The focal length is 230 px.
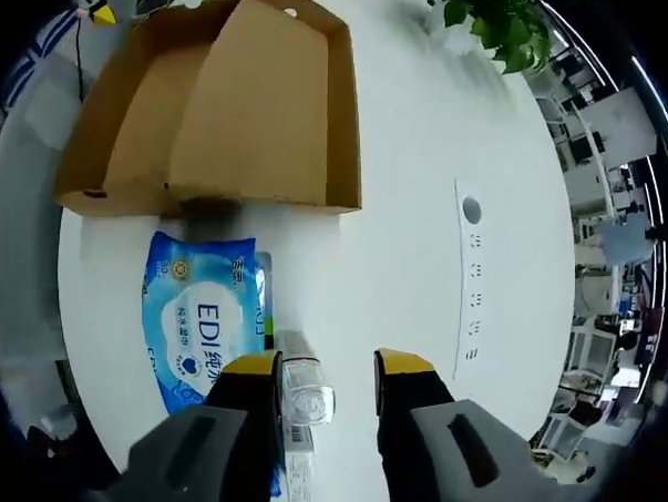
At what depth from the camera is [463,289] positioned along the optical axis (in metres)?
0.28

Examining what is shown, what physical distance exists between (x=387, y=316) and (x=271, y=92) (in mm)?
265

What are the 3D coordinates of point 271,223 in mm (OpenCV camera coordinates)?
(-62, -28, 226)

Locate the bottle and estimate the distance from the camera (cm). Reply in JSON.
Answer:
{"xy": [306, 403], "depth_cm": 10.6}

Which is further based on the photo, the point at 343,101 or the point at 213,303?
the point at 343,101

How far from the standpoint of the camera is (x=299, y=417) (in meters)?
0.10

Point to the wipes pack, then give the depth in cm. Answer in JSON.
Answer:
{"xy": [204, 326], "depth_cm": 16.2}

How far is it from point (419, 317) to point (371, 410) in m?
0.13

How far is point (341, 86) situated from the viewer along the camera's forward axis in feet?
0.73

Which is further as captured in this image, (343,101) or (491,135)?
(491,135)

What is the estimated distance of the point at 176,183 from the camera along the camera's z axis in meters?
0.13

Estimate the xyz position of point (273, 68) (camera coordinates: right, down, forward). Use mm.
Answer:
(-63, -192, 184)

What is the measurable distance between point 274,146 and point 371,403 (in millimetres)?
299

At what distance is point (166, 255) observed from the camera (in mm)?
161

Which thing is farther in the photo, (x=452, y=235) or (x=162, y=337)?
(x=452, y=235)

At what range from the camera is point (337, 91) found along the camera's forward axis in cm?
22.7

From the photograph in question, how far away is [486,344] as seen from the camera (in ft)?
0.96

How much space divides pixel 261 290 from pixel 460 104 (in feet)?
1.45

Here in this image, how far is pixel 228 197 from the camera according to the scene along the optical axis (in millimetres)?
156

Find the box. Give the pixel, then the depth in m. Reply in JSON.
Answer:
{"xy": [227, 111], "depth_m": 0.152}
